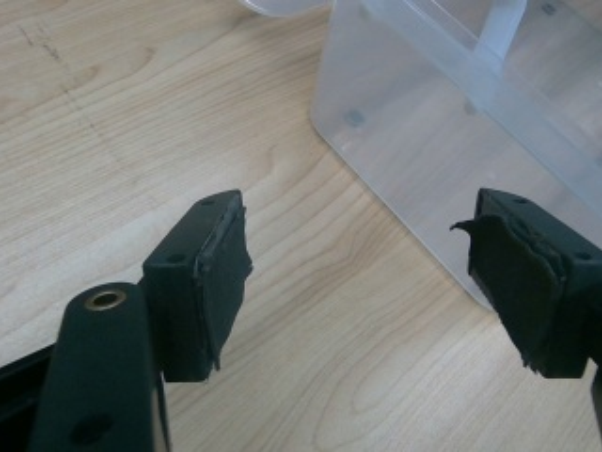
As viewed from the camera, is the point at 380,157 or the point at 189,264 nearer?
the point at 189,264

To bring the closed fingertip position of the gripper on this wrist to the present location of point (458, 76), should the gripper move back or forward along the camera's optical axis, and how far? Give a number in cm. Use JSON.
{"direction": "forward", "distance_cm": 3.6}

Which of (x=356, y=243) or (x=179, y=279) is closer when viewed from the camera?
(x=179, y=279)

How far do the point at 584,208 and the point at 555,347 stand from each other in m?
0.08

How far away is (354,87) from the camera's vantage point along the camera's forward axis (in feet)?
0.65

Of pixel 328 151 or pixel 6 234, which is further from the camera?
pixel 328 151

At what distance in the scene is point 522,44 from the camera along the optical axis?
31.9 cm

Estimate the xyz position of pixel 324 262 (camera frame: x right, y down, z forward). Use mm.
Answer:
(12, 18, 205)

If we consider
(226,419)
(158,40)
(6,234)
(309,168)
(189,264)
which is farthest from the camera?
(158,40)

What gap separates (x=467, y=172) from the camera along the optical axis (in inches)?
6.61

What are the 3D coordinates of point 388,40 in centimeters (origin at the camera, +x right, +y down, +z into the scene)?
(3.6, -7.6, 16.5)

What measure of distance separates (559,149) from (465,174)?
4.5cm

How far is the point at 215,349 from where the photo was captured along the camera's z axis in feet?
0.27

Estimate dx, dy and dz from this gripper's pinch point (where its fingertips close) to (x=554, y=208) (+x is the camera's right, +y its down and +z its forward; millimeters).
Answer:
(81, -2, 38)

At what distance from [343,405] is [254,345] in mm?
46

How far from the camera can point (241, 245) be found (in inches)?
3.95

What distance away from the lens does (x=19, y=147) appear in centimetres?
20.7

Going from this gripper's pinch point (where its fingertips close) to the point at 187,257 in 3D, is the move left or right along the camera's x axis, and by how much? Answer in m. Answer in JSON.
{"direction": "left", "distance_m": 0.034}

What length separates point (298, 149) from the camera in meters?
0.23

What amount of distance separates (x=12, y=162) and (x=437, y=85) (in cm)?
19.7

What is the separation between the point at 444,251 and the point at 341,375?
0.08m

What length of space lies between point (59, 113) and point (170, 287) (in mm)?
188

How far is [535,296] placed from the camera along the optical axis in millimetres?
77

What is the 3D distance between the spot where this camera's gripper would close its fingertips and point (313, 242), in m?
0.10

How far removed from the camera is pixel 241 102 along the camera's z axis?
0.24 meters

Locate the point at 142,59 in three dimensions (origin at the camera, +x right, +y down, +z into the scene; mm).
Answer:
(-92, -97, 245)

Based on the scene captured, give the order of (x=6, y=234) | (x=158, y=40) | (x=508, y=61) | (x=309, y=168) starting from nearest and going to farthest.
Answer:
(x=6, y=234), (x=309, y=168), (x=158, y=40), (x=508, y=61)
